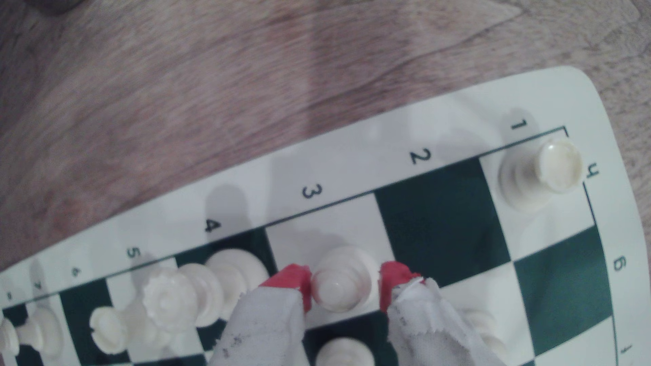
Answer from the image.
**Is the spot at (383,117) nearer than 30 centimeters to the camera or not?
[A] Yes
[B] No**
[A] Yes

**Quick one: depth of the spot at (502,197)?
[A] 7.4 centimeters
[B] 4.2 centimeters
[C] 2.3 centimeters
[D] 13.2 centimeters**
[D] 13.2 centimeters

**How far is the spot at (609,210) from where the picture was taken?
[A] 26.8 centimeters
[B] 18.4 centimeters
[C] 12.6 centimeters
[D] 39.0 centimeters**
[C] 12.6 centimeters

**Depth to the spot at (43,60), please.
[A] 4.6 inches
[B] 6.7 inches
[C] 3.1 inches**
[B] 6.7 inches

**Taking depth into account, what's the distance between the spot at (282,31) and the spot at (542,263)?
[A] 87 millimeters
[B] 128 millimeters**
[B] 128 millimeters

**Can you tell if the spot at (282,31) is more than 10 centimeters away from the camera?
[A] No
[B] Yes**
[B] Yes

